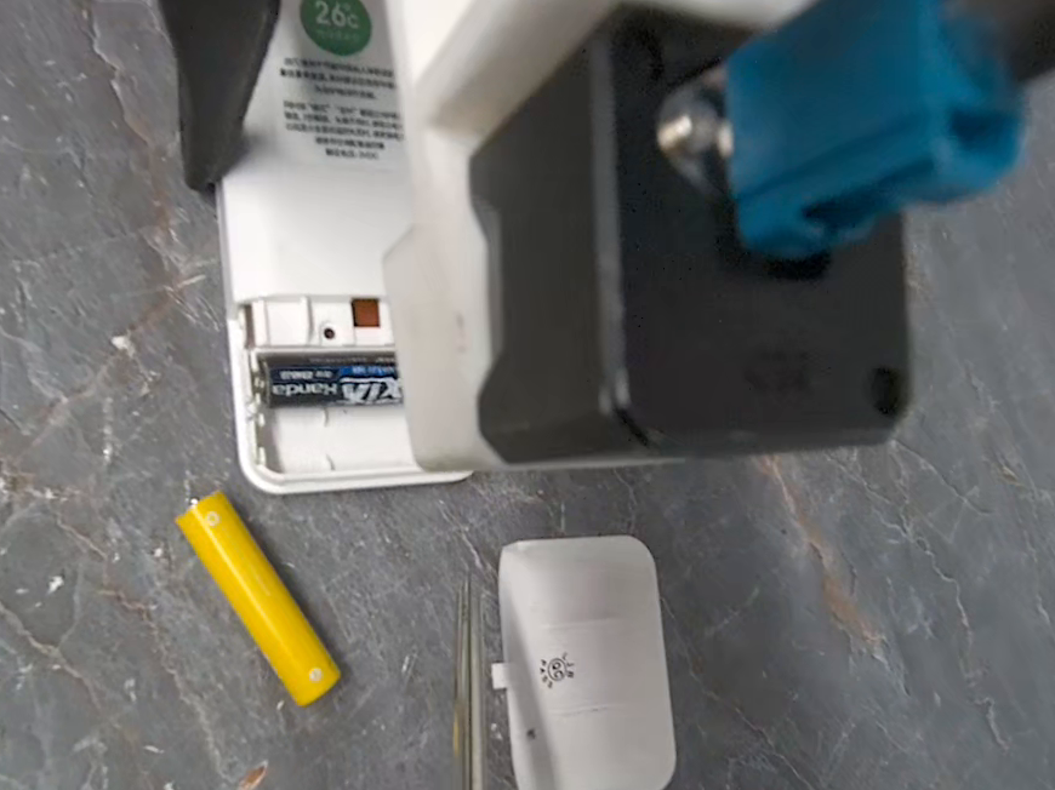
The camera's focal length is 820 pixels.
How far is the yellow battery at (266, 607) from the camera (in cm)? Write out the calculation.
True size: about 4.3 cm
Edges: (196, 502), (324, 694)
Size in the image = sqrt((324 - 196)^2 + (694 - 502)^2) = 231 px
Depth = focal length * true size / size in the image = 820 * 4.3 / 231 = 15.3 cm
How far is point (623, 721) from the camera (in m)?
0.184
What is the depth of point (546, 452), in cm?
7.1
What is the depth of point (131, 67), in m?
0.176
